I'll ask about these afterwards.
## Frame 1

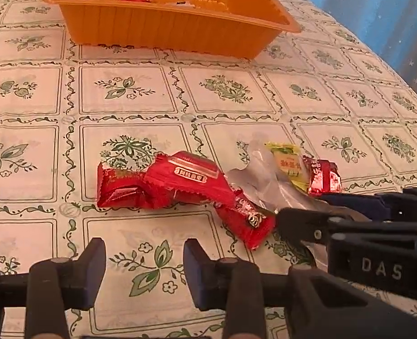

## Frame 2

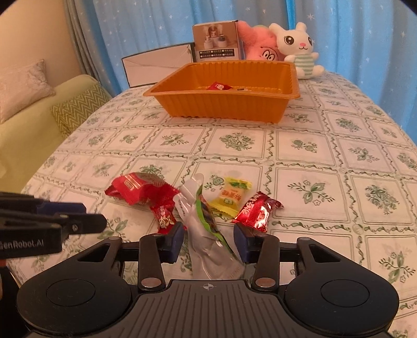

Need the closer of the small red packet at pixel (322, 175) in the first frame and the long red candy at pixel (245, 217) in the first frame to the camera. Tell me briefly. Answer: Pretty sure it's the long red candy.
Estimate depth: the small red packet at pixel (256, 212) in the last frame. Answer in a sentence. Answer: The camera is 172 millimeters from the small red packet at pixel (256, 212) in the last frame.
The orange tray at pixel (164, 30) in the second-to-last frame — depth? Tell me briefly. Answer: Looks like 330 millimeters.
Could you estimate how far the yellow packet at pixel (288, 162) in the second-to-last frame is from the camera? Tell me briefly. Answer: It's 268 millimeters away.
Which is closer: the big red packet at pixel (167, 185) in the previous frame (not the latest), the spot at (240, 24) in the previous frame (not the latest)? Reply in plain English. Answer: the big red packet at pixel (167, 185) in the previous frame (not the latest)
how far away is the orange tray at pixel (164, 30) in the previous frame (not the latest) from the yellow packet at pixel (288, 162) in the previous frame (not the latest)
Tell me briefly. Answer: My estimate is 186 millimeters.
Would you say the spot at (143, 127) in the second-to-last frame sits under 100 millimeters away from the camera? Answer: No
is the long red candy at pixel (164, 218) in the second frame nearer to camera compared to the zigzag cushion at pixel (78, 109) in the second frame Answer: Yes
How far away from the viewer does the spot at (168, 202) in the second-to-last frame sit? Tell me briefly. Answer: The depth is 217 millimeters.
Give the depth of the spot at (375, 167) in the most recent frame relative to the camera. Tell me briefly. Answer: Around 199 millimeters.
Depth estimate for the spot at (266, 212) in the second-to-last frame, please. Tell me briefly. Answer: About 222 millimeters from the camera.
